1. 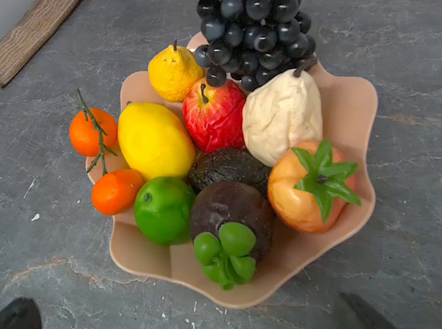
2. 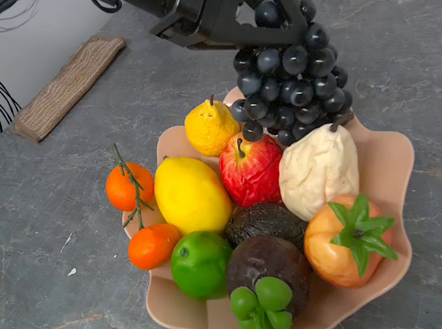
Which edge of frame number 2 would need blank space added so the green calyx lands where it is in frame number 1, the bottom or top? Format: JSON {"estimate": "bottom"}
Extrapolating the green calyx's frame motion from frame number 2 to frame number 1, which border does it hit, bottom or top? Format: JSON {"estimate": "top"}
